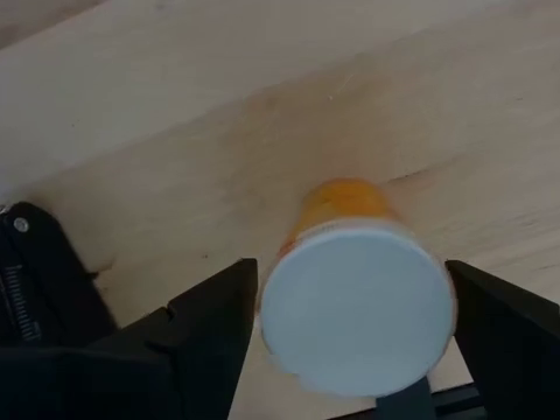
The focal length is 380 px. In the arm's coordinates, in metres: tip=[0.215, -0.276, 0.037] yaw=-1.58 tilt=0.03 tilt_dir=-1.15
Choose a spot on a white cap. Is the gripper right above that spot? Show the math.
White cap: at (358, 308)
Going straight down, the gripper lands at: (355, 279)
Offset right in the picture ≈ -0.003 m
Offset up in the picture ≈ 0.011 m (measured in the arm's xy plane; from this camera angle, the point appears below the landing spot)
Picture right, in the arm's axes = (cos(yaw), sin(yaw)) = (cos(-1.58), sin(-1.58)) = (-0.009, -1.000)
Picture up, in the arm's axes = (-sin(yaw), cos(yaw)) = (1.000, -0.009)
Move = offset right * picture right + offset up * picture up = -0.003 * (-0.009, -1.000) + 0.011 * (1.000, -0.009) = (0.011, 0.003) m
New position = tip + move = (0.215, -0.276) + (0.011, 0.003) = (0.226, -0.273) m
Length of the move = sqrt(0.011^2 + 0.003^2) = 0.011 m
Lined up (within 0.02 m)? 0.011 < 0.02, so yes
